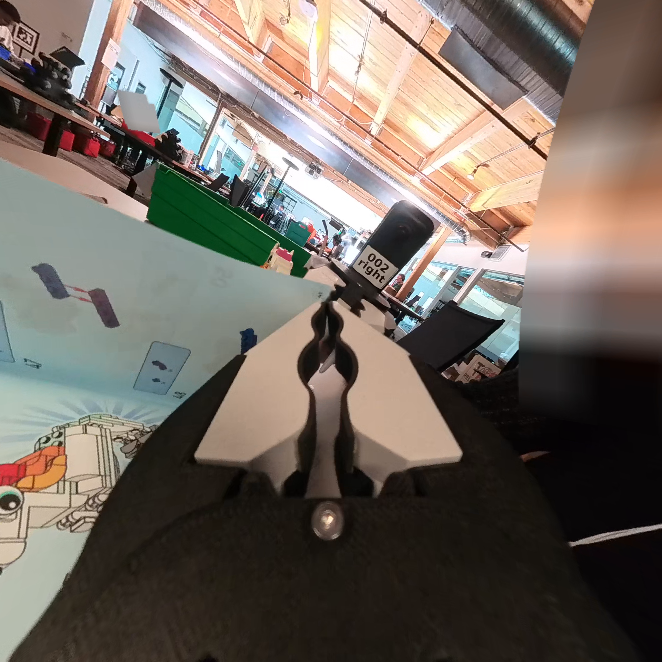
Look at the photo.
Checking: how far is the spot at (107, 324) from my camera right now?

13.5 centimeters.

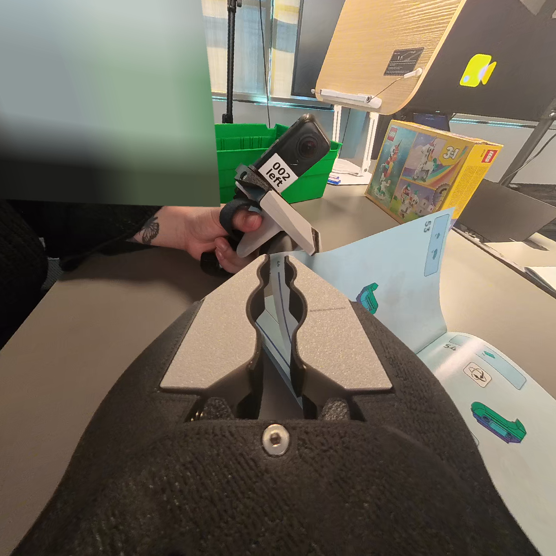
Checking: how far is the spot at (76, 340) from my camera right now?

19.7 centimeters.

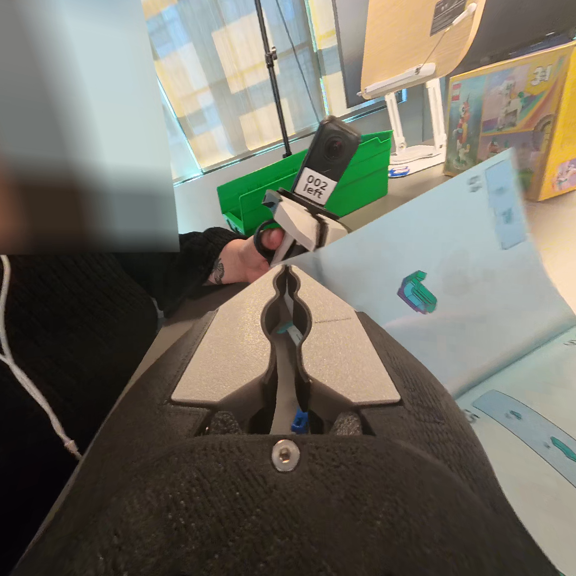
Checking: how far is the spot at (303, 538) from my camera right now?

4.0 centimeters.

